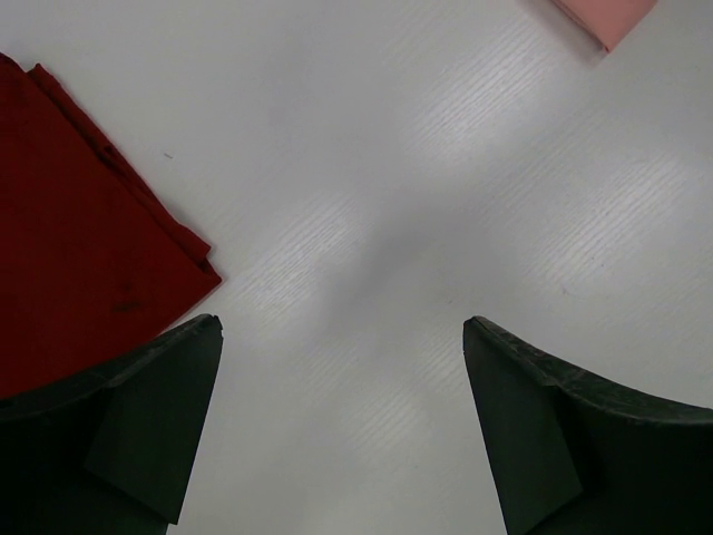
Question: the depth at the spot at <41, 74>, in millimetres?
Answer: 301 millimetres.

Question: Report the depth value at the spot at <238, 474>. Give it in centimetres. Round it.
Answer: 32 centimetres.

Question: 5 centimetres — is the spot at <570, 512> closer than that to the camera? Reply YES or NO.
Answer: NO.

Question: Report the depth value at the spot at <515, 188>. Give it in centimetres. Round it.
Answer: 31 centimetres.

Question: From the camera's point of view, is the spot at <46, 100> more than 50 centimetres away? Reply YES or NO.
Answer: NO.

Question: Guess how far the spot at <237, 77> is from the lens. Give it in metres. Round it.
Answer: 0.31 metres.

